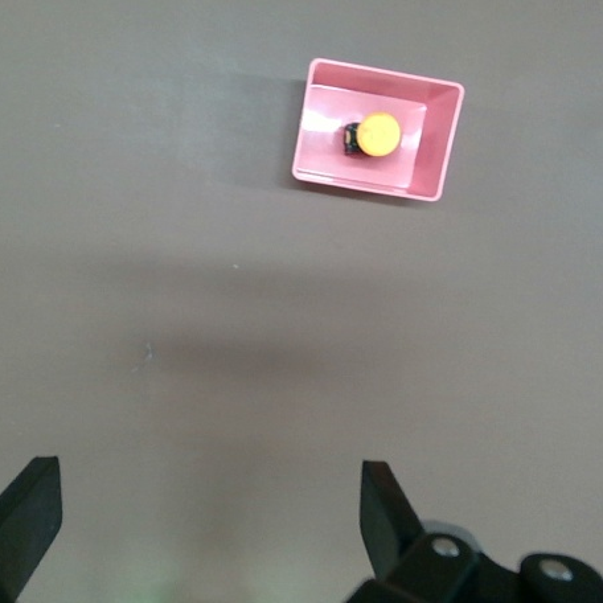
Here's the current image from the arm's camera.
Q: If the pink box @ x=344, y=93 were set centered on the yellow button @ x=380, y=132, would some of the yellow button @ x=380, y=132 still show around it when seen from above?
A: no
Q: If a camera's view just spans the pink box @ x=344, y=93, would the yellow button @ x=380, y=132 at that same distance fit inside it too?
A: yes
